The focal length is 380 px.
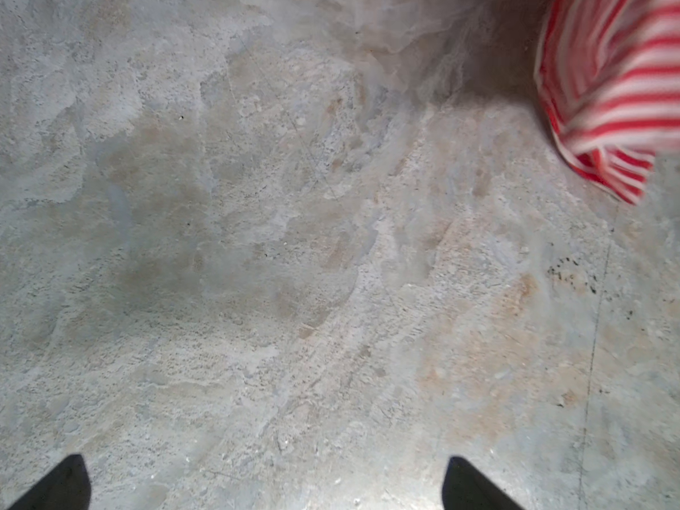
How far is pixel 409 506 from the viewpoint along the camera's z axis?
214 millimetres

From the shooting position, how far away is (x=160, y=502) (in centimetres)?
17.7

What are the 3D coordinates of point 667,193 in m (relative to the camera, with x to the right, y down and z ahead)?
(0.201, -0.037, 0.289)

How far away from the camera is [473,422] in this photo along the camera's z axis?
0.755ft

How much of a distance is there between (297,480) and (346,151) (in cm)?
17.0

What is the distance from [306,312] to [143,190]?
109mm

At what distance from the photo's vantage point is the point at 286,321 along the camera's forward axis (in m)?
0.21

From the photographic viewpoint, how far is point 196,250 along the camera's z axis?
0.20 metres

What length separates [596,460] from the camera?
0.814 feet

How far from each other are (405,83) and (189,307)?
18.0 cm

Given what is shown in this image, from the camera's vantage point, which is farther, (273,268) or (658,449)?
(658,449)

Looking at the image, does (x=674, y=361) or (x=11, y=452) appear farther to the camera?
(x=674, y=361)

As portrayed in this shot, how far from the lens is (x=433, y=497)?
0.22 meters

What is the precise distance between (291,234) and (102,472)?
0.15 m

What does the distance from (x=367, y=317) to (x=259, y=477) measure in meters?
0.10

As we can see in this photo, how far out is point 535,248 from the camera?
256 mm

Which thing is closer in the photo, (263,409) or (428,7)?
(263,409)

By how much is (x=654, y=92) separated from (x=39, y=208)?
0.930 ft

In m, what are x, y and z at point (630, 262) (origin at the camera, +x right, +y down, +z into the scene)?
(0.171, 0.004, 0.274)

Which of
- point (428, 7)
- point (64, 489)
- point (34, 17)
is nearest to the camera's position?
point (64, 489)

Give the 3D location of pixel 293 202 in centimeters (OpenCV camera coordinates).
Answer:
(-2.9, -2.8, 21.7)

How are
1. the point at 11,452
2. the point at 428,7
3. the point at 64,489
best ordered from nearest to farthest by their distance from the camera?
the point at 64,489 → the point at 11,452 → the point at 428,7

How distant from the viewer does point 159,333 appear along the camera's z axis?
0.19m
